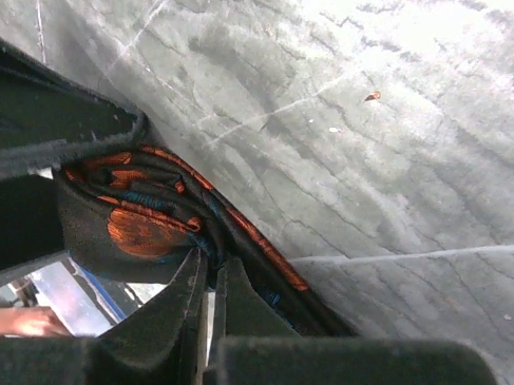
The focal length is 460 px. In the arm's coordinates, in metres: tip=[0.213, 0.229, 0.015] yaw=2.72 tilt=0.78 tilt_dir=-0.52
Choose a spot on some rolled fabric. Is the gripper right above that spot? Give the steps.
Rolled fabric: pixel (137, 227)
Going straight down, the gripper lands at: (234, 244)
Offset right in the picture ≈ -0.016 m
Offset up in the picture ≈ 0.016 m
Picture right, in the arm's axes = (cos(yaw), sin(yaw)) = (cos(2.72), sin(2.72)) = (-0.912, 0.409)
Picture up, in the arm's axes = (-sin(yaw), cos(yaw)) = (-0.409, -0.912)
Move = offset right × picture right + offset up × picture up = -0.016 × (-0.912, 0.409) + 0.016 × (-0.409, -0.912) = (0.008, -0.021) m
New position = tip + move = (0.213, 0.229) + (0.008, -0.021) = (0.221, 0.208) m
Length of the move = √(0.008² + (-0.021)²) = 0.022 m
Lined up (within 0.02 m)? 0.022 ≥ 0.02, so no
